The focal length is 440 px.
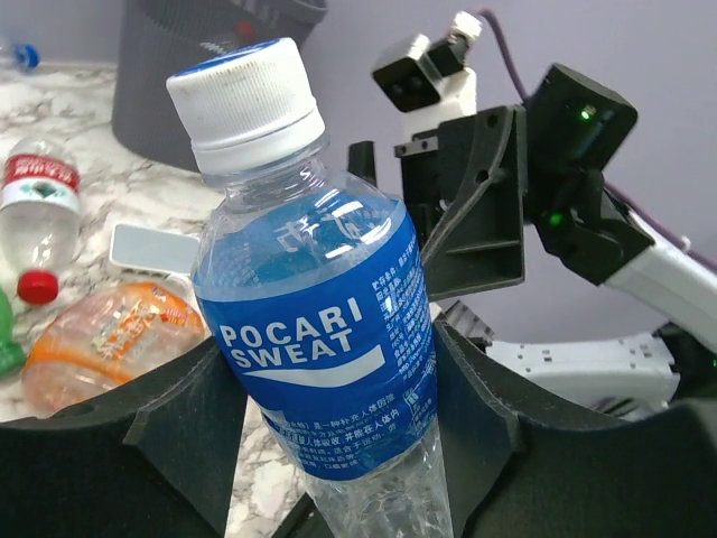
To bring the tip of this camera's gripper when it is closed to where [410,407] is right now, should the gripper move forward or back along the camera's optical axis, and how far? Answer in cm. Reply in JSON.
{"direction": "back", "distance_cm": 2.8}

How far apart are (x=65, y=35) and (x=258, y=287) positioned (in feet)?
2.693

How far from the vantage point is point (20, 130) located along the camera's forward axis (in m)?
0.566

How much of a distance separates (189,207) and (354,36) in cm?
40.5

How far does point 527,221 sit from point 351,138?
0.538m

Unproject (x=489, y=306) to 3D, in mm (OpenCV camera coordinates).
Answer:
(236, 60, 818)

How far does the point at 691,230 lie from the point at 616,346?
262 mm

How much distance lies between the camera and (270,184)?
103mm

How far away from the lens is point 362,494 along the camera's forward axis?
0.449 ft

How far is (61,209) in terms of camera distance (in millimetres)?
456

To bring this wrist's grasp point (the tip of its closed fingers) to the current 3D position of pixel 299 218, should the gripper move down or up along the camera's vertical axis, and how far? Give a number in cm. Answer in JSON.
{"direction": "up", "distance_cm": 3.2}

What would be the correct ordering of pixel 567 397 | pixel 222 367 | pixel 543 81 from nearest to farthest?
pixel 222 367, pixel 543 81, pixel 567 397

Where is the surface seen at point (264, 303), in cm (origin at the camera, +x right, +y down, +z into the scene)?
(-2.1, 0.6, 9.5)

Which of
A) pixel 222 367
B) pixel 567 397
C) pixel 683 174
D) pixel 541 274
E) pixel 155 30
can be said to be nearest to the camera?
pixel 222 367

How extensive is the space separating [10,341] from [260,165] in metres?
0.404

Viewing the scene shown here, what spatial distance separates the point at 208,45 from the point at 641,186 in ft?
2.022

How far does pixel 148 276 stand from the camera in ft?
1.681

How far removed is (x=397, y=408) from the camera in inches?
4.64

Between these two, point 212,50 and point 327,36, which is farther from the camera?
point 327,36

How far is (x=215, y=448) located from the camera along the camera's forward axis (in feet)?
0.355

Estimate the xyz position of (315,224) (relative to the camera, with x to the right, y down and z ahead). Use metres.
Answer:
(-0.011, -0.011, 0.100)

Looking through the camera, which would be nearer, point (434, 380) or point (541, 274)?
point (434, 380)

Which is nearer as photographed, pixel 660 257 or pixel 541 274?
pixel 660 257

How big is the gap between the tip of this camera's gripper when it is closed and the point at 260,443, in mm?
364

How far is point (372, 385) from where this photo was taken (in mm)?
110

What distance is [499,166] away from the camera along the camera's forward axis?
0.247m

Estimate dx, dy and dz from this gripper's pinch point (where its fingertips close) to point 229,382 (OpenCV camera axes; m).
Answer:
(-0.029, 0.010, -0.031)
